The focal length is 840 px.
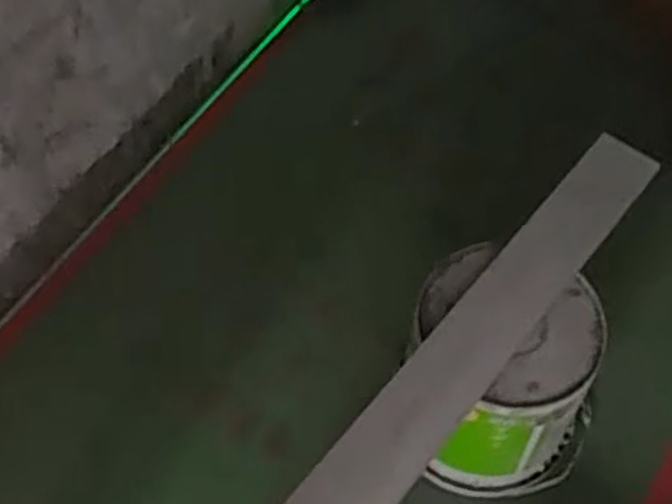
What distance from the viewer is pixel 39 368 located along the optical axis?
170.8 centimetres

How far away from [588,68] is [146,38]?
101.5 centimetres

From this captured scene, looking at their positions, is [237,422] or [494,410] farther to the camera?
[237,422]

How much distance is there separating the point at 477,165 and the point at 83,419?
105.8 centimetres

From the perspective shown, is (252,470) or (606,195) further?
(252,470)

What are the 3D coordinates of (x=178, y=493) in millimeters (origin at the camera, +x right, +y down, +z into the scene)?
(-303, 465, 1617)

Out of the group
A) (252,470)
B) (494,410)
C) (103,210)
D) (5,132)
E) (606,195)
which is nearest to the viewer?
(494,410)

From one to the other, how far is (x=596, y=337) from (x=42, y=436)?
1062 millimetres

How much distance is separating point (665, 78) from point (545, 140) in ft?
0.986

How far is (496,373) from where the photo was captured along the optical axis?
1206 mm

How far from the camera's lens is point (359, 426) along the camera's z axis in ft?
3.738

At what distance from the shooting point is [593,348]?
1251 mm

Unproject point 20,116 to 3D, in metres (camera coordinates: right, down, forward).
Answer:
(-0.567, -0.244, 1.520)

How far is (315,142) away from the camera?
211.5 cm

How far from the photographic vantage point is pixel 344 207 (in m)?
2.021

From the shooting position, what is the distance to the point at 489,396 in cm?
119.8

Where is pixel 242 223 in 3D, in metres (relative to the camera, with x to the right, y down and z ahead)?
(-0.224, -0.069, 2.014)

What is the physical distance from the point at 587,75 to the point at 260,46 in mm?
838

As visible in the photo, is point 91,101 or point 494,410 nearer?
point 494,410

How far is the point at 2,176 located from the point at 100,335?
0.407 metres

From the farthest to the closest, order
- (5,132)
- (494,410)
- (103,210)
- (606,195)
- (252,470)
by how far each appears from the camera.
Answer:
(103,210) → (252,470) → (5,132) → (606,195) → (494,410)

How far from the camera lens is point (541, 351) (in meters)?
1.237

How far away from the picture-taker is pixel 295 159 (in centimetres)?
208.9
